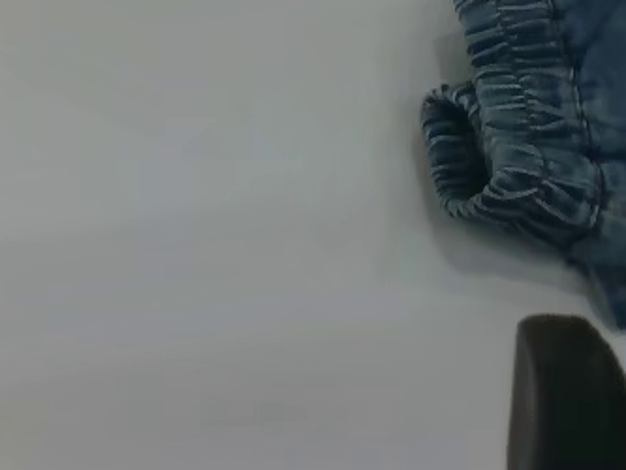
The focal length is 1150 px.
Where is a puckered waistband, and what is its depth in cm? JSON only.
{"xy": [514, 168], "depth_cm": 48.0}
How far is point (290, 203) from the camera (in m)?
0.514
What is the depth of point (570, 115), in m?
0.490
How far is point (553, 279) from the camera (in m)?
0.487
